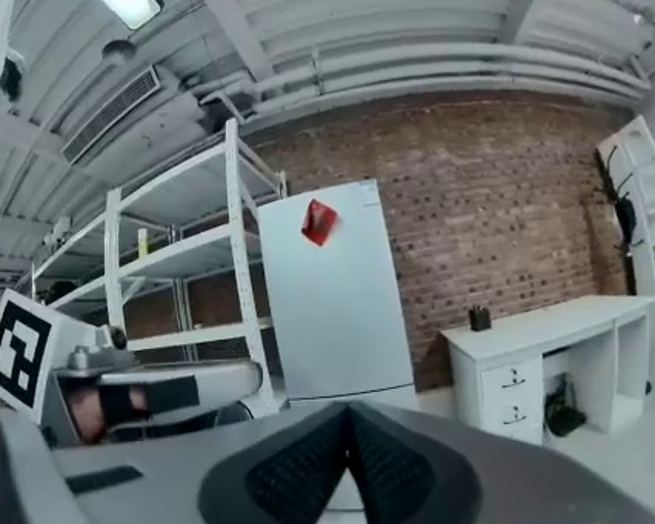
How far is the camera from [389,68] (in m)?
1.349

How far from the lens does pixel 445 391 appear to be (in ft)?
4.209

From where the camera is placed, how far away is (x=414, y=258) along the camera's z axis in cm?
143.7

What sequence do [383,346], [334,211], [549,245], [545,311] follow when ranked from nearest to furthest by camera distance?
[383,346]
[334,211]
[545,311]
[549,245]

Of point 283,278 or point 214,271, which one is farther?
point 214,271

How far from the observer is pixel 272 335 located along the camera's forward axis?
4.761 ft

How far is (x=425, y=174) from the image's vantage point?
1488mm

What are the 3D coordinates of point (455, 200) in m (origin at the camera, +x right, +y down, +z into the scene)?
(0.861, -0.434, 1.422)

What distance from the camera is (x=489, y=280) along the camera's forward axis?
1.311m

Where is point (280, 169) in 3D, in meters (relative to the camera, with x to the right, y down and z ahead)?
(-0.362, -0.702, 1.722)

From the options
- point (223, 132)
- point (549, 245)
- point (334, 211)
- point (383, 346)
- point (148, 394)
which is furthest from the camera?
point (223, 132)

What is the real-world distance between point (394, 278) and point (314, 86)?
4.882 feet

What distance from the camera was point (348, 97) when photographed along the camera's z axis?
1638 millimetres

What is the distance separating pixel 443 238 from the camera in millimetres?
1411

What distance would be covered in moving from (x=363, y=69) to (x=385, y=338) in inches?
69.01

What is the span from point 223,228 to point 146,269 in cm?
61.1

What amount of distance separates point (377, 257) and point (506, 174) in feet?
4.435

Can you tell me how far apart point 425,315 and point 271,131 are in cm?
184.2

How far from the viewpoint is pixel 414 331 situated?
54.39 inches

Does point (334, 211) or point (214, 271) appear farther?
point (214, 271)

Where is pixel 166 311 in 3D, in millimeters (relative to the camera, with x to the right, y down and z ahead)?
(-1354, 386, 1740)

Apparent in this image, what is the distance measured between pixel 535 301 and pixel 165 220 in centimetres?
274.4

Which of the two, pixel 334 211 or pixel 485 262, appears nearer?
pixel 334 211
